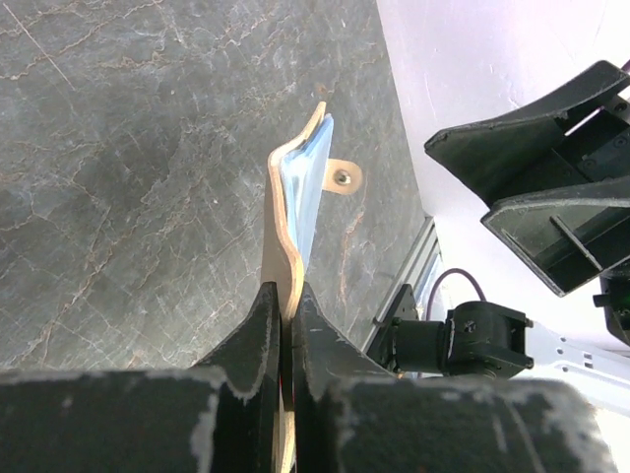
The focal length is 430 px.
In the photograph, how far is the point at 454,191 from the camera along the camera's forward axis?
0.73 meters

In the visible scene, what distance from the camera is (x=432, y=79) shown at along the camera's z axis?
66.8cm

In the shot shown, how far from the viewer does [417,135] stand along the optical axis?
28.13 inches

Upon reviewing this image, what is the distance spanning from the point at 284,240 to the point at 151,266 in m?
0.14

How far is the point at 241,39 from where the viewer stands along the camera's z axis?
1.094ft

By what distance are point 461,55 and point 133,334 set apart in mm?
609

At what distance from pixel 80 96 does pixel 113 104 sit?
19mm

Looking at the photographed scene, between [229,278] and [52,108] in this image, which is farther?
[229,278]

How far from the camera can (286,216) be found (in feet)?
0.43

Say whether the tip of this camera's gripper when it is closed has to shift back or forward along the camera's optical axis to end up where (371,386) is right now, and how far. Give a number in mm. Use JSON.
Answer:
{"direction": "back", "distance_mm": 116}

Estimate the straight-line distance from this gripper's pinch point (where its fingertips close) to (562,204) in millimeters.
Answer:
136

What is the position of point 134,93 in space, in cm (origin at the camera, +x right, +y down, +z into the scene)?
(-10.5, -8.3, 24.0)

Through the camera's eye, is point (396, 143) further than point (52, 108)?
Yes

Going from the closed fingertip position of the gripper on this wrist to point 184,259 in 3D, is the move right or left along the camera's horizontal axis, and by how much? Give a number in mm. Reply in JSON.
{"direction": "left", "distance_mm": 72}

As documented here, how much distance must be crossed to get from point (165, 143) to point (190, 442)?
253 mm

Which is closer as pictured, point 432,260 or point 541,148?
point 541,148

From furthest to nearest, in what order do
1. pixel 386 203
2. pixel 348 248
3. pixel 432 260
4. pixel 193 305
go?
pixel 432 260 → pixel 386 203 → pixel 348 248 → pixel 193 305

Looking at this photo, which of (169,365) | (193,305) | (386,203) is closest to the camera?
(169,365)

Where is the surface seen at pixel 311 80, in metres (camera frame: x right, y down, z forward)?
(-0.004, -0.156, 0.426)

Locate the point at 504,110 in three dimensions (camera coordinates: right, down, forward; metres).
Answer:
(0.282, -0.187, 0.648)

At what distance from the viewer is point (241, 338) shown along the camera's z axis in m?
0.09

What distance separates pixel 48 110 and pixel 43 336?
106 mm

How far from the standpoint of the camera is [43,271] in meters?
0.19

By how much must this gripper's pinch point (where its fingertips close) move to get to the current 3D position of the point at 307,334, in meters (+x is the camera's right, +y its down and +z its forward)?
(0.008, 0.003, -0.053)

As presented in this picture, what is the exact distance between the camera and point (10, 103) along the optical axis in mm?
181

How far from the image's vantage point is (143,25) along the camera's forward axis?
0.25m

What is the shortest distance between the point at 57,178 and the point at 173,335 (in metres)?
0.11
